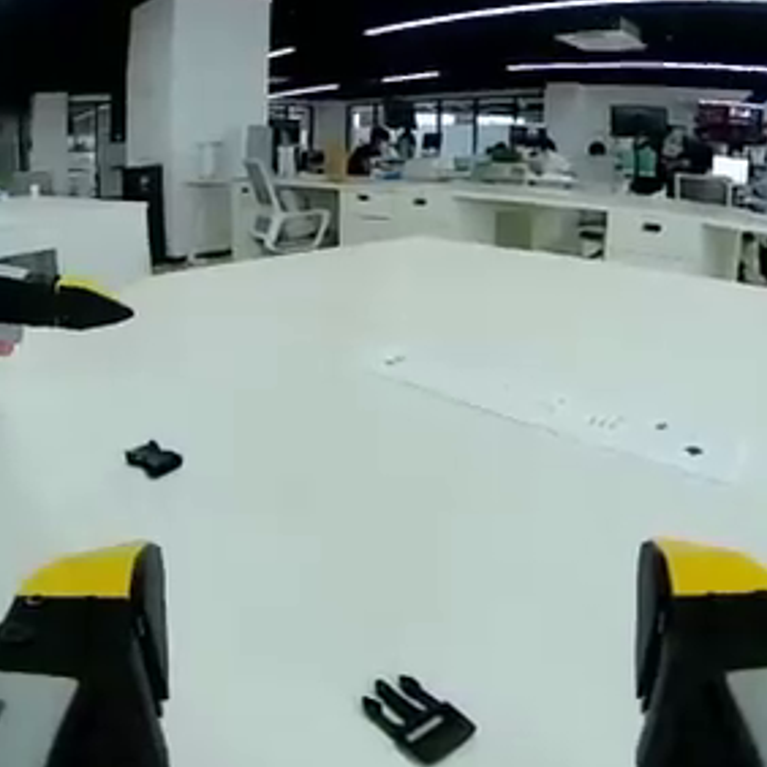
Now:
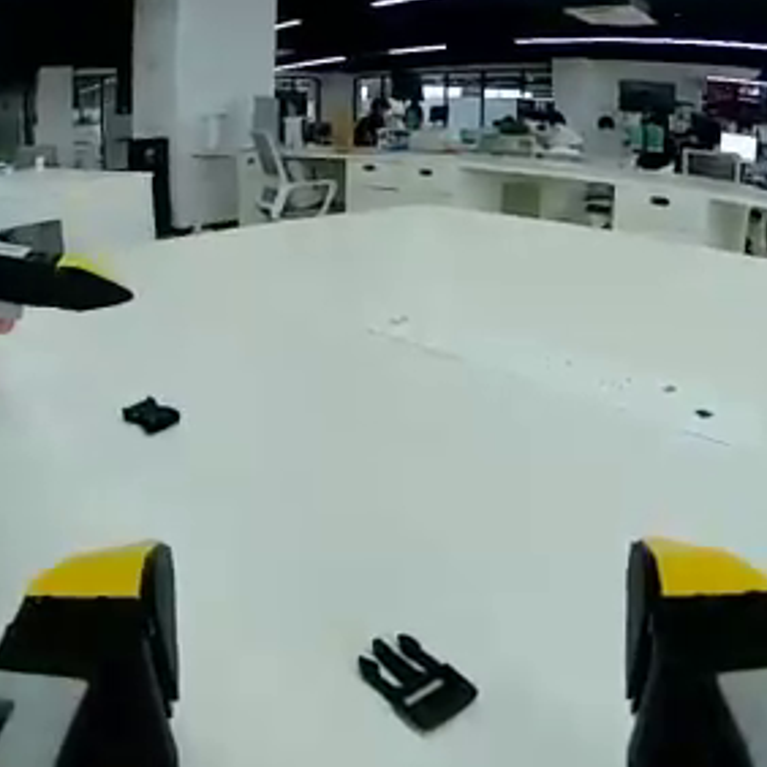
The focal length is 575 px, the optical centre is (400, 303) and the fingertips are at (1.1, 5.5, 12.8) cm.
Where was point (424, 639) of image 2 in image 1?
[423, 679]
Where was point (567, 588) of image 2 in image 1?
[562, 628]
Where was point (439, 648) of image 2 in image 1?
[437, 688]
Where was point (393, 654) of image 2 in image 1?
[394, 693]
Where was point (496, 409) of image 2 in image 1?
[490, 449]
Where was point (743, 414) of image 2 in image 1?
[736, 447]
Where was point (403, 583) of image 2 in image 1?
[402, 625]
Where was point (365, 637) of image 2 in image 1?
[367, 678]
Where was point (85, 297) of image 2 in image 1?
[85, 317]
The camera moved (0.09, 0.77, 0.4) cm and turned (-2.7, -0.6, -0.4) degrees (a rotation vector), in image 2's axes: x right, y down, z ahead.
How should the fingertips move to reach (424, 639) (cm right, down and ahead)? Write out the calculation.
Match in image 1: (423, 679)
Lens distortion: too large to triangulate
Estimated depth ≈ 15.8 cm
Right of the camera ≈ 0.7 cm
Down from the camera ≈ 10.5 cm
From the fingertips = (right, down, depth) − fingertips = (0.7, 10.5, 15.8) − (1.1, 5.5, 12.8) = (-0.4, 5.0, 3.0) cm
Between the fingers? no
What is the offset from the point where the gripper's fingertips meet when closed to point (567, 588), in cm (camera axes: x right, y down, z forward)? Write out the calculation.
Match in image 1: (562, 628)
Lens distortion: too large to triangulate
Estimated depth ≈ 17.9 cm
Right of the camera ≈ 5.9 cm
Down from the camera ≈ 10.1 cm
From the fingertips = (right, down, depth) − fingertips = (5.9, 10.1, 17.9) − (1.1, 5.5, 12.8) = (4.8, 4.6, 5.1) cm
Between the fingers? no
